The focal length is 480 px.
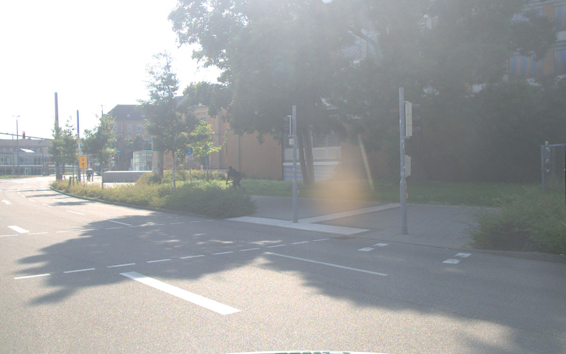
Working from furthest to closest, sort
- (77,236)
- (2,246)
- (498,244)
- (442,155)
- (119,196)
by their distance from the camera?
(442,155), (119,196), (77,236), (2,246), (498,244)

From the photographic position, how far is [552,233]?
348 inches

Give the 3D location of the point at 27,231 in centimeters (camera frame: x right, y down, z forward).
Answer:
(-739, 155, 1351)

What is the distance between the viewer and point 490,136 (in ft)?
84.8

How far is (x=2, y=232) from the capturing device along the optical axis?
1333 cm

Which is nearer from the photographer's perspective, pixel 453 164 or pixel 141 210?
pixel 141 210

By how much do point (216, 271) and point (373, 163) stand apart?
30.1 m

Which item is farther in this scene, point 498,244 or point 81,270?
point 498,244

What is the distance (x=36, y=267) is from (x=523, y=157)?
23.4m

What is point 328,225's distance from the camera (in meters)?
13.9

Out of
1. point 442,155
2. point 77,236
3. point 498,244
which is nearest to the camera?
point 498,244

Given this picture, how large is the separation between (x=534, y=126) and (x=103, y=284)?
2384cm

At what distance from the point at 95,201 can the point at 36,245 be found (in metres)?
19.1

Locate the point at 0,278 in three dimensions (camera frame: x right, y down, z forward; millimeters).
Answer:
(-4319, 1499, 7168)

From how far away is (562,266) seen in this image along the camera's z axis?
7.97m

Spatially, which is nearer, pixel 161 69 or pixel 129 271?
pixel 129 271

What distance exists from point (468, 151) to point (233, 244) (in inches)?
776

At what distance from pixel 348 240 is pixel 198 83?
2037 centimetres

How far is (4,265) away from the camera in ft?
27.5

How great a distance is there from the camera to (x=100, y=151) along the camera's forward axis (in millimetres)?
30501

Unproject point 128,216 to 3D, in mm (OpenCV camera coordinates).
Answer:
(-6171, 1553, 18496)

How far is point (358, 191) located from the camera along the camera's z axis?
22.8 meters

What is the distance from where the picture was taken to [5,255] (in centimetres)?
937
